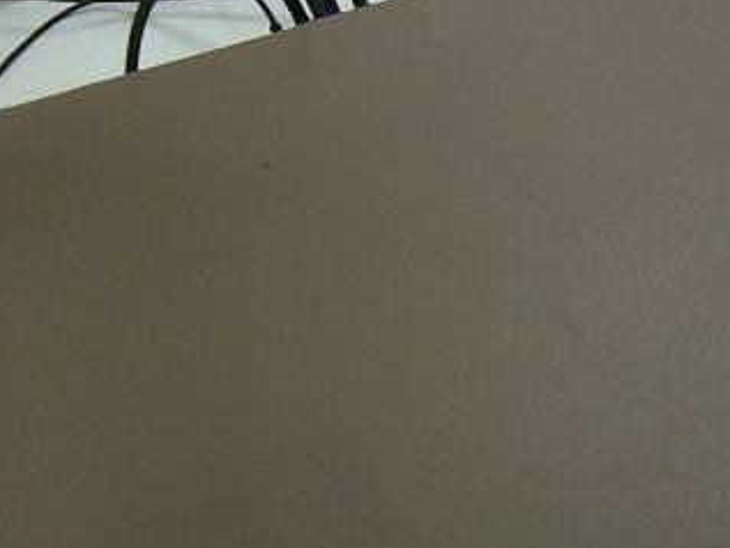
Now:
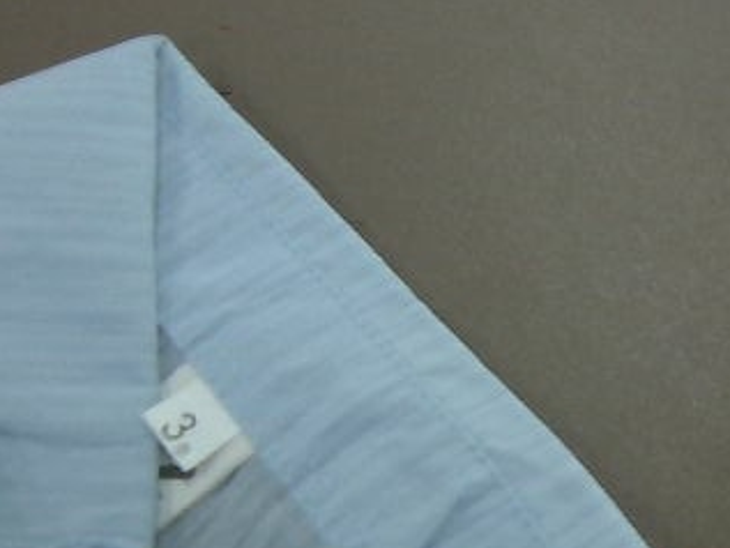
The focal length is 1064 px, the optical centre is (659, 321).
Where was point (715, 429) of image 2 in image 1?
out of view
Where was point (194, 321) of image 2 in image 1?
out of view
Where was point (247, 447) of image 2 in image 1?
out of view
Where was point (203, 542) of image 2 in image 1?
out of view
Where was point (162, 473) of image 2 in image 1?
out of view
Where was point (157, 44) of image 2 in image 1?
out of view
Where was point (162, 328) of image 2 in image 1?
out of view
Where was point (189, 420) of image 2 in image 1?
out of view
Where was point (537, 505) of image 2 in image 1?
out of view
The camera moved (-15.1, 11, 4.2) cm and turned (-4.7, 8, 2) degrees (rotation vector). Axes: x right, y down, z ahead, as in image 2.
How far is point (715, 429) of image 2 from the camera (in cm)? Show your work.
Match in image 1: out of view, so can't triangulate
Depth by eye ~ 19.6 cm
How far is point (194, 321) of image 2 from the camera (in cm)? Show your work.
Match in image 1: out of view, so can't triangulate
Depth by eye ~ 20.6 cm
